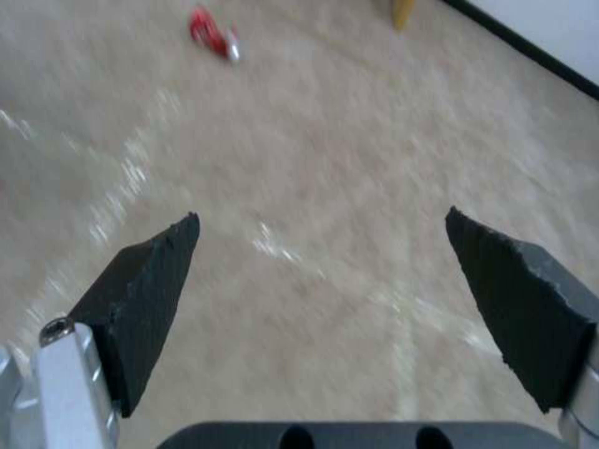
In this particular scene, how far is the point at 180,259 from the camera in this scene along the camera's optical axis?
11.0 cm

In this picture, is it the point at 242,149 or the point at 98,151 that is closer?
the point at 98,151

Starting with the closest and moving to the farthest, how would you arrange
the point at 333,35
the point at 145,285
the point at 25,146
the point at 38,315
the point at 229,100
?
the point at 145,285, the point at 38,315, the point at 25,146, the point at 229,100, the point at 333,35

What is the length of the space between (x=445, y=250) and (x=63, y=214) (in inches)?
29.80

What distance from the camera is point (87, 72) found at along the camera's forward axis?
59.5cm

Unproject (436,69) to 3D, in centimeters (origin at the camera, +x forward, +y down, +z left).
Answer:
(114.1, -44.3, -51.5)

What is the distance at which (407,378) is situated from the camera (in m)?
0.545

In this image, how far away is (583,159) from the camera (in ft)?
4.059

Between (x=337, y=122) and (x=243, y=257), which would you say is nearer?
(x=243, y=257)

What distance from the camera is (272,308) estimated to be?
0.517 meters

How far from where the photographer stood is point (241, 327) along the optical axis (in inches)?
19.12

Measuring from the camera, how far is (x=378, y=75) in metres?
0.970

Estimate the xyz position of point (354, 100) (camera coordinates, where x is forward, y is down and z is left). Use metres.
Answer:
(0.867, -0.269, -0.156)

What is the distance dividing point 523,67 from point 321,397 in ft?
5.475

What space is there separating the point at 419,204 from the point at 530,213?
0.434 m

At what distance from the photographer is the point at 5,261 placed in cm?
41.5

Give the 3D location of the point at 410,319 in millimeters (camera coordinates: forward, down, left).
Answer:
(604, 140, -220)

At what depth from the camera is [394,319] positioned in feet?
1.939

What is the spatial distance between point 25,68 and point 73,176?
8.16 inches

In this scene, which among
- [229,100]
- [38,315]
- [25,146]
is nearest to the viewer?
[38,315]

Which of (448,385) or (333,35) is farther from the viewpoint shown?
(333,35)

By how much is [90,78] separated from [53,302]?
1.159ft

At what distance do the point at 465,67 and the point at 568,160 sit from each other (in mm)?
479
